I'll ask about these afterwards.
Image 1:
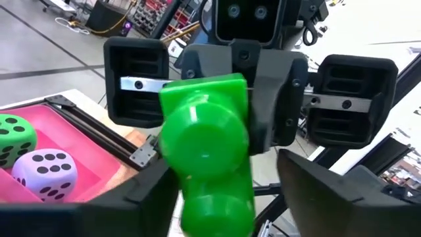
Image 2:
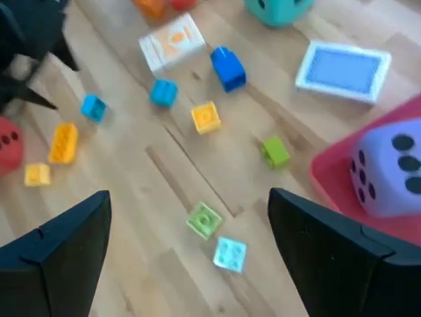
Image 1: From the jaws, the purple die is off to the left as seen in the photo.
